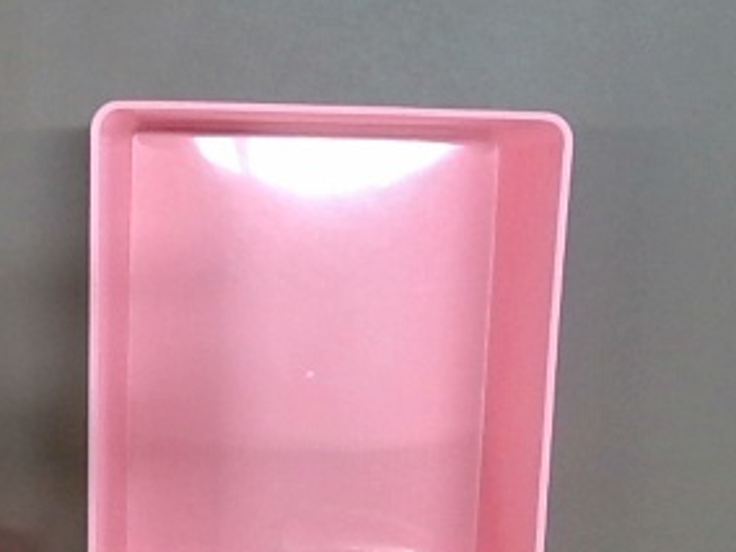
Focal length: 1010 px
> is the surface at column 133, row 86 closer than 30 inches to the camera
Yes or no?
Yes.
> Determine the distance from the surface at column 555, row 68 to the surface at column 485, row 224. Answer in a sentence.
The vector from the surface at column 555, row 68 to the surface at column 485, row 224 has a length of 3.9 inches.
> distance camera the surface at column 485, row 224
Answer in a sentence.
Relative to the camera, the surface at column 485, row 224 sits at a depth of 24.1 inches.
